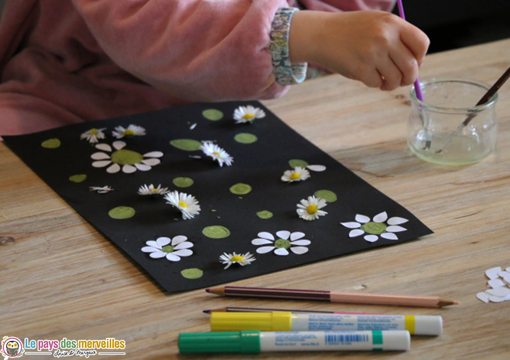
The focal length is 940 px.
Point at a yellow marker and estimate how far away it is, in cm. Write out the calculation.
Pixel: (323, 323)
Opposite edges: (210, 321), (442, 323)
Size in the image = √((442 - 210)² + (323 - 321)²) = 232 px
True size ≈ 15.1 cm
Depth = focal length × true size / size in the image = 940 × 15.1 / 232 = 61.2 cm
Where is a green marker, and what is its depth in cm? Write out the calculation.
Pixel: (292, 341)
Opposite edges: (178, 343), (409, 339)
Size in the image = √((409 - 178)² + (343 - 339)²) = 231 px
True size ≈ 14.8 cm
Depth = focal length × true size / size in the image = 940 × 14.8 / 231 = 60.2 cm
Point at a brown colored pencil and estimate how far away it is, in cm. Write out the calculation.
Pixel: (331, 295)
Opposite edges: (205, 290), (458, 303)
Size in the image = √((458 - 205)² + (303 - 290)²) = 253 px
True size ≈ 17.3 cm
Depth = focal length × true size / size in the image = 940 × 17.3 / 253 = 64.3 cm
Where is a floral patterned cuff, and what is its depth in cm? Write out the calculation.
Pixel: (282, 50)
Opposite edges: (278, 9), (289, 84)
Size in the image = √((289 - 278)² + (84 - 9)²) = 76 px
True size ≈ 6.6 cm
Depth = focal length × true size / size in the image = 940 × 6.6 / 76 = 81.6 cm
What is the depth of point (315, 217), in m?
0.740
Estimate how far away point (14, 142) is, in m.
0.863
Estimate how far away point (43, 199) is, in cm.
77.6
